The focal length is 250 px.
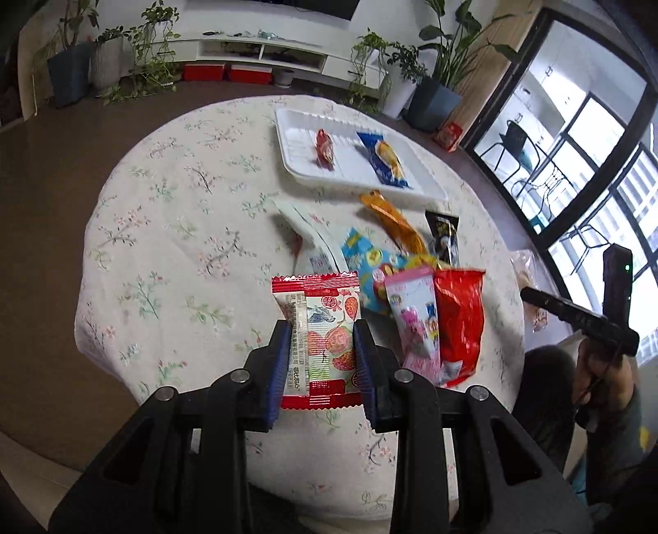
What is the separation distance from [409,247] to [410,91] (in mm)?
2423

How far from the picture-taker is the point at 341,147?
46.0 cm

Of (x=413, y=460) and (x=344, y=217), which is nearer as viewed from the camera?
(x=413, y=460)

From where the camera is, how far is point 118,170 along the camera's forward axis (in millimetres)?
266

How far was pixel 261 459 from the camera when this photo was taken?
0.154 metres

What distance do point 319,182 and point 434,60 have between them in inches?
106.42

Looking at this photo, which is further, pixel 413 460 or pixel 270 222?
pixel 270 222

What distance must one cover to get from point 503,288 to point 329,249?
0.335 metres

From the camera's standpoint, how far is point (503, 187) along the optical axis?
222.2cm

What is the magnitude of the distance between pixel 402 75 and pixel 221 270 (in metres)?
2.483

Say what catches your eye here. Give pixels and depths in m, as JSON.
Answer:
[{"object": "small red snack", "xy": [324, 148], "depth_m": 0.394}, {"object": "blue packet", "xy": [387, 162], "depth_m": 0.431}, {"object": "floral cloth", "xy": [172, 213], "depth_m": 0.258}, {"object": "pink packet", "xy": [415, 320], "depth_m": 0.178}, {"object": "white tray", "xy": [296, 123], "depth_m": 0.442}, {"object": "red-and-white snack packet", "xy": [319, 328], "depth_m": 0.116}]

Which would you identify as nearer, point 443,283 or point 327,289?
point 327,289

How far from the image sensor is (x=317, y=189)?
359 mm

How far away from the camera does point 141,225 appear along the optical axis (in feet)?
0.769

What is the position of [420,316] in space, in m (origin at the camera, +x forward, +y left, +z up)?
(0.180, -0.076, -0.040)

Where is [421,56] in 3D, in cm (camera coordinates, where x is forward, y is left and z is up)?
(176.1, -101.3, 208.0)

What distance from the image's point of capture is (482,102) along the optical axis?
195.6cm

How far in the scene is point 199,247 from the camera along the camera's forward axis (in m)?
0.247
